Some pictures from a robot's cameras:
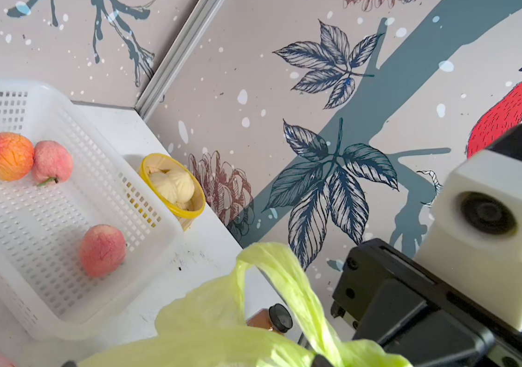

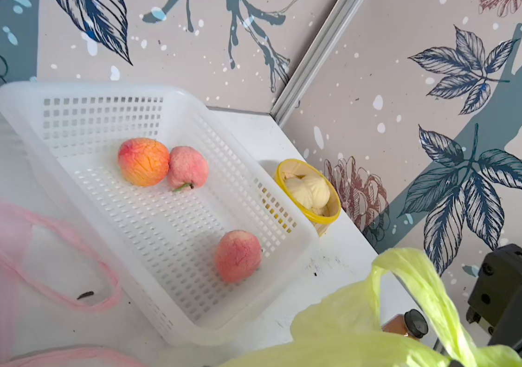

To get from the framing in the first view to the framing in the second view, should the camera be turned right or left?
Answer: Left
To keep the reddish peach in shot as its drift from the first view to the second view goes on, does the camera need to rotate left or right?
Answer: Right
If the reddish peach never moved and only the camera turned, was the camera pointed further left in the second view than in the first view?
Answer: Yes
